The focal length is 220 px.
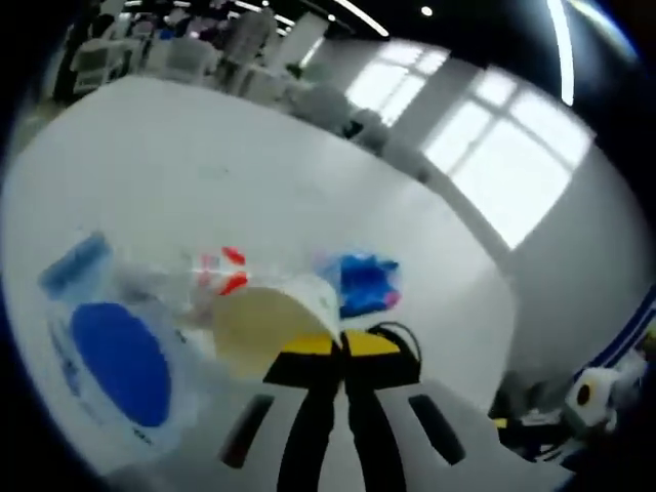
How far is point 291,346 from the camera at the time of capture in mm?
90

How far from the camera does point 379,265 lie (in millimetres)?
317

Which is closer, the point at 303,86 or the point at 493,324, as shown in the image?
the point at 493,324

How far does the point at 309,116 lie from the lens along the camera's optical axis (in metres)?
1.92

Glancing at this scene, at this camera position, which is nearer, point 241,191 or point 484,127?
point 241,191

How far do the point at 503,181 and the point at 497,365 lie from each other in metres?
2.09

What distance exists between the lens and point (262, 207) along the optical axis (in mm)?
323

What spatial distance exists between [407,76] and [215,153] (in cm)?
354.6

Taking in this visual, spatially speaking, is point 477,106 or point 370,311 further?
point 477,106

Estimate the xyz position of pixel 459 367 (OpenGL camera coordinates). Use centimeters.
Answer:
(22.9, -23.7, -30.8)

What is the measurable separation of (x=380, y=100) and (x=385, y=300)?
11.890 ft

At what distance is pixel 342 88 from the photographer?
3.63m

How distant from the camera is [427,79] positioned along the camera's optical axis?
7.598 ft

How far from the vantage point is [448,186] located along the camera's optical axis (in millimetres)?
2213

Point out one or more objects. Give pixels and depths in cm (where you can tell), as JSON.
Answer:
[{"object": "cream paper cup", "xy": [269, 323], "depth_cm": 10.4}, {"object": "blue-and-white tissue pack", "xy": [113, 359]}, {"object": "coiled black cable", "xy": [395, 338]}, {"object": "red label", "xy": [220, 272], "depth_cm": 15.2}, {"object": "blue pouch", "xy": [364, 282], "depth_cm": 30.4}, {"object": "white table", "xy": [205, 174], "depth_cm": 29.2}]

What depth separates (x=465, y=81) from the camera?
6.207ft

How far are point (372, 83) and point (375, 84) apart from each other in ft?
0.30

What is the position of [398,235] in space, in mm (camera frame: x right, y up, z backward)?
(159, 14, -551)
